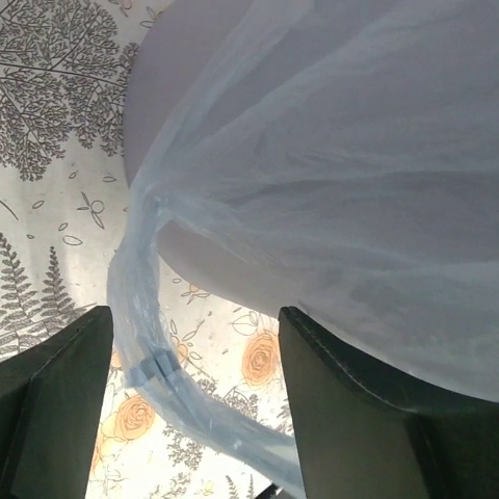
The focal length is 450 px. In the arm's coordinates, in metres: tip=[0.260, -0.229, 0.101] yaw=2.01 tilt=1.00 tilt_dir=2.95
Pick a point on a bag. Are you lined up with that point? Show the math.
Bag: at (395, 151)
Spot straight below the gripper: (73, 276)
Gap right in the image: about 0.031 m
Gap up in the image: about 0.051 m
Image right, in the arm's axes = (cos(yaw), sin(yaw)) = (cos(2.01), sin(2.01)) = (-0.425, 0.905)
Image up, in the arm's axes = (-sin(yaw), cos(yaw)) = (-0.905, -0.425)
Move = gap right * image right + gap up * image up = 0.031 * (-0.425, 0.905) + 0.051 * (-0.905, -0.425) = (-0.059, 0.006) m
Target = tip + move = (0.260, -0.229) + (-0.059, 0.006) = (0.201, -0.223) m
Length of the move = sqrt((-0.059)^2 + 0.006^2) = 0.059 m
Lined up (within 0.02 m)? 0.059 >= 0.02, so no
